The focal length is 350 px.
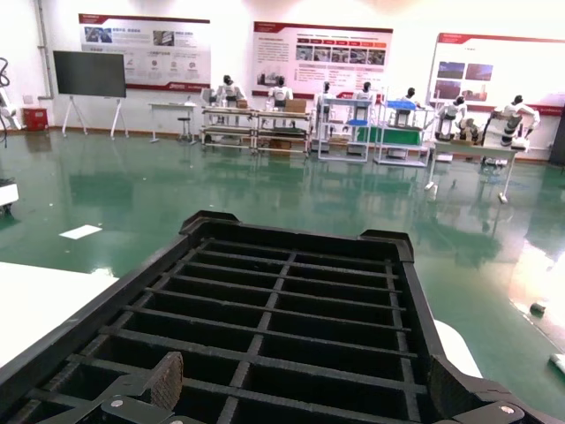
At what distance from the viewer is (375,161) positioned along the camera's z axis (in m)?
6.11

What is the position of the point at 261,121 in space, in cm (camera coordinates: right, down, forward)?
(-39.9, -163.6, 611.2)

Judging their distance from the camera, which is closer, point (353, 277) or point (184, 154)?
point (353, 277)

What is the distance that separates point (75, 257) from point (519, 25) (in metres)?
7.07

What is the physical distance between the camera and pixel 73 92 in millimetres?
6476

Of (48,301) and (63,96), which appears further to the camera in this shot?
(63,96)

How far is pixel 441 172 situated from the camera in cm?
568.0

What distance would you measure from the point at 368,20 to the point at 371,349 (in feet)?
21.93

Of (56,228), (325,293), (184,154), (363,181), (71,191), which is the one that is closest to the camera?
(325,293)

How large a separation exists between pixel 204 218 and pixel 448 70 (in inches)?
257.35

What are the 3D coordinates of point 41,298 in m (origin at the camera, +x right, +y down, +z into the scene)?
(-0.423, 0.147, 0.597)

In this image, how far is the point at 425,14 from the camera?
5.73 metres

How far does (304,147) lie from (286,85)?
1205 millimetres

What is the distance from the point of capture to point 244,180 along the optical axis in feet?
14.75

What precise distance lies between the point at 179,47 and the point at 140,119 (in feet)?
5.20

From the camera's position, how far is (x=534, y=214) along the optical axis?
3915 millimetres

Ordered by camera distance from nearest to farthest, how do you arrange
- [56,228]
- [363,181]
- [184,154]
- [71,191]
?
[56,228] → [71,191] → [363,181] → [184,154]

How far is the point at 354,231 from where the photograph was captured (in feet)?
10.00

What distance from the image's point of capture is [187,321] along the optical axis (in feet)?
1.18

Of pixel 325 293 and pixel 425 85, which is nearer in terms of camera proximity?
pixel 325 293

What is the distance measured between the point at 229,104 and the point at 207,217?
6.14m

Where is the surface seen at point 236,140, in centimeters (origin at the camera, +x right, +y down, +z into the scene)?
(-92.1, -139.9, 661.6)

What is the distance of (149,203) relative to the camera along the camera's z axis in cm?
346.4
